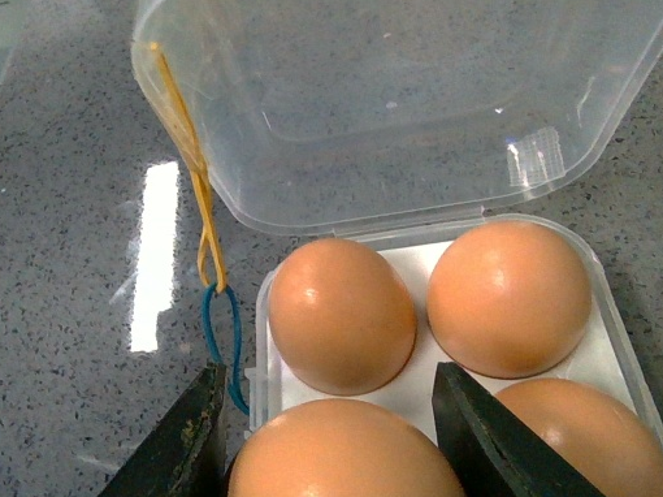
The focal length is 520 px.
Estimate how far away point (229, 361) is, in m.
0.196
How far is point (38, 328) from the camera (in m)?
0.227
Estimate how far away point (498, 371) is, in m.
0.135
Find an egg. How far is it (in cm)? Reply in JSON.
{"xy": [338, 487], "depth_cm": 7.2}
